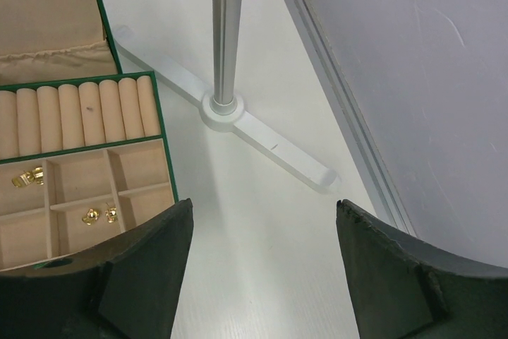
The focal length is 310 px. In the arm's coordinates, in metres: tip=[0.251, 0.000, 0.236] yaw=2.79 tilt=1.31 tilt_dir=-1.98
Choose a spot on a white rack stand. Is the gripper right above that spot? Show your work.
White rack stand: pixel (219, 104)
Spot straight below the gripper: (224, 262)
Gap right in the image ≈ -0.021 m
Gap up in the image ≈ 0.185 m
Image right, in the arm's axes = (cos(yaw), sin(yaw)) = (cos(2.79), sin(2.79)) = (-0.939, 0.344)
Image up, in the arm's axes = (-sin(yaw), cos(yaw)) = (-0.344, -0.939)
Move = gap right × image right + gap up × image up = -0.021 × (-0.939, 0.344) + 0.185 × (-0.344, -0.939) = (-0.044, -0.181) m
Target = tip + move = (0.251, 0.000) + (-0.044, -0.181) = (0.207, -0.181) m
Length of the move = √((-0.044)² + (-0.181)²) = 0.186 m
Lined up (within 0.02 m)? 0.186 ≥ 0.02, so no
